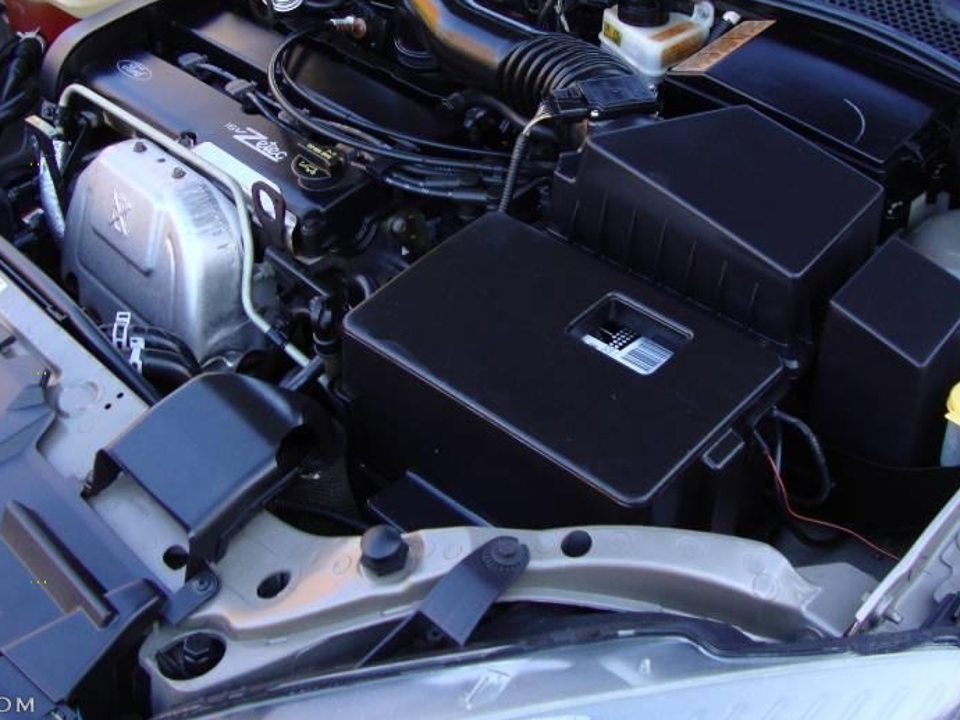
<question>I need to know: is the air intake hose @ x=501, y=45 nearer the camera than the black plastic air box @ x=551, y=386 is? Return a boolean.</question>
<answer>false</answer>
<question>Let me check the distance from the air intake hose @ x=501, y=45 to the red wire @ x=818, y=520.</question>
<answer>446 millimeters</answer>
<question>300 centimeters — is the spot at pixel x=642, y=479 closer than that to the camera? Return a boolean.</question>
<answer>true</answer>
